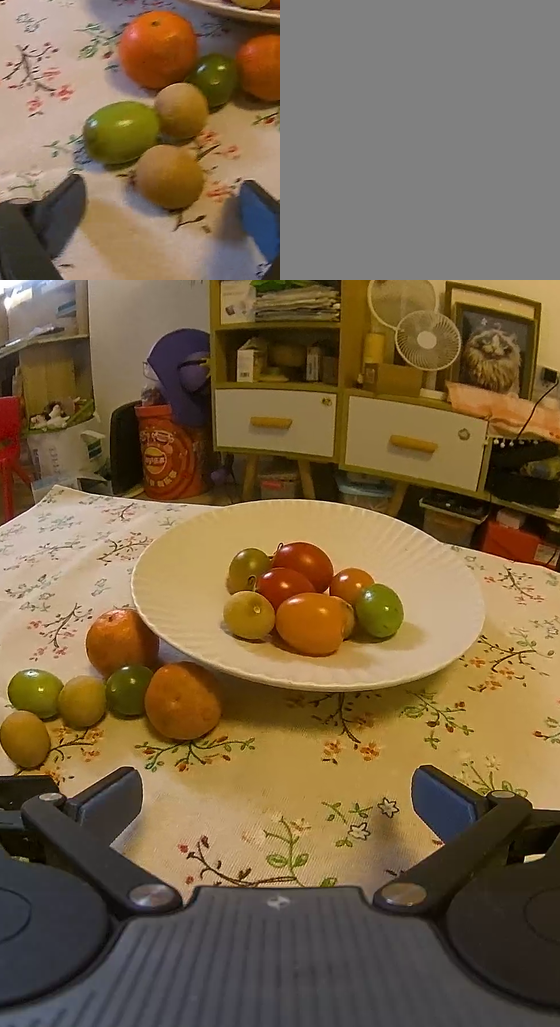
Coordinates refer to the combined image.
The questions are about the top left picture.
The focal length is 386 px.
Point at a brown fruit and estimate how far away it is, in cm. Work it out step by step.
Position in the image: (169, 177)
Opposite edges: (146, 151), (195, 201)
Size in pixels = √((195 − 146)² + (201 − 151)²) = 70 px
Actual size ≈ 2.9 cm
Depth = focal length × actual size ÷ size in pixels = 386 × 2.9 ÷ 70 = 16.0 cm
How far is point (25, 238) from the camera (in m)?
0.080
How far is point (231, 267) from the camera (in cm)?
14.1
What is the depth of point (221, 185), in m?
0.169
